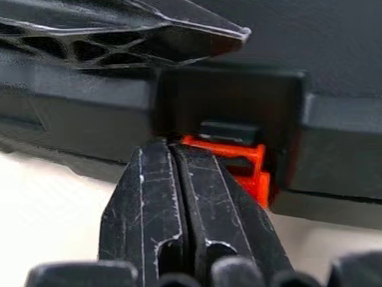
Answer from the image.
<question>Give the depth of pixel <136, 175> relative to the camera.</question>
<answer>Estimated at 79 mm.</answer>
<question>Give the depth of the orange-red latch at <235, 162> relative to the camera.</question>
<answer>Estimated at 123 mm.</answer>
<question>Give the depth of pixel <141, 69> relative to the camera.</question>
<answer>Estimated at 109 mm.</answer>
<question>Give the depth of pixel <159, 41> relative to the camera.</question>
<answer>Estimated at 95 mm.</answer>
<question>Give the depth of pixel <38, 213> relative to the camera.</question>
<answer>Estimated at 156 mm.</answer>
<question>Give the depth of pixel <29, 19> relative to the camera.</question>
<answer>Estimated at 90 mm.</answer>
